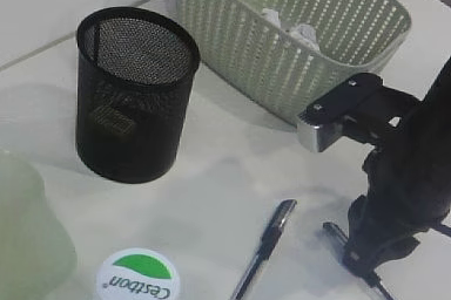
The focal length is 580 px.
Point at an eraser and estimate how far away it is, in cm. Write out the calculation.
Position in the image: (118, 116)
Endpoints: (92, 110), (131, 133)
Size in the image = √((131 − 92)² + (133 − 110)²) = 45 px
True size ≈ 3.1 cm
Distance = focal length × true size ÷ size in the image = 580 × 3.1 ÷ 45 = 40.0 cm
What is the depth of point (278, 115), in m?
0.560
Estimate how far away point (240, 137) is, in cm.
53.2
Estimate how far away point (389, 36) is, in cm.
59.5
